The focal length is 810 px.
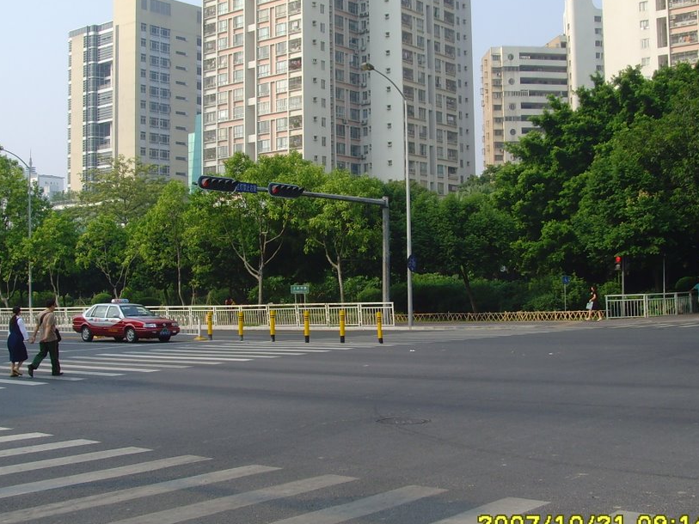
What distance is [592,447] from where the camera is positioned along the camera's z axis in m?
8.61

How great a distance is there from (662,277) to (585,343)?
922 inches

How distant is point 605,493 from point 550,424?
348cm

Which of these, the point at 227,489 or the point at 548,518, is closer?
the point at 548,518

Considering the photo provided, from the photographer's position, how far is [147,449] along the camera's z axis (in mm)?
9264

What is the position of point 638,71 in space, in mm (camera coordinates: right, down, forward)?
(16942, -11172, 47680)

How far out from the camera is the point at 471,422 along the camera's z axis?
10.5 metres

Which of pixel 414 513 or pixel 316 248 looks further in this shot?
pixel 316 248

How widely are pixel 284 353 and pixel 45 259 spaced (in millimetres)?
37915

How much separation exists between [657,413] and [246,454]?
5.51 meters

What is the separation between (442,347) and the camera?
2325cm

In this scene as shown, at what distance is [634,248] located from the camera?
3950 centimetres

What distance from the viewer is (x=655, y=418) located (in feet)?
33.8

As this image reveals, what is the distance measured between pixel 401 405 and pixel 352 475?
4.54 metres

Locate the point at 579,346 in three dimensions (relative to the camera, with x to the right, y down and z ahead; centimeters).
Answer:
(624, 229, 2199)

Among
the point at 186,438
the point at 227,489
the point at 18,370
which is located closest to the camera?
the point at 227,489

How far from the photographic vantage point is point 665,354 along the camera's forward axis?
18894mm

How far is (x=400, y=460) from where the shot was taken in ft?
27.2

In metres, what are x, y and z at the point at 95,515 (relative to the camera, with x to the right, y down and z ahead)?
(-2.03, 2.03, 6.43)

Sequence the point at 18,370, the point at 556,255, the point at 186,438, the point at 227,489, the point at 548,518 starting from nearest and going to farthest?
1. the point at 548,518
2. the point at 227,489
3. the point at 186,438
4. the point at 18,370
5. the point at 556,255

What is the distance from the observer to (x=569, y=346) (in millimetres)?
22111

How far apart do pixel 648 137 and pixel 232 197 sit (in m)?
22.4

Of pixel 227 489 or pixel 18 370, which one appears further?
pixel 18 370
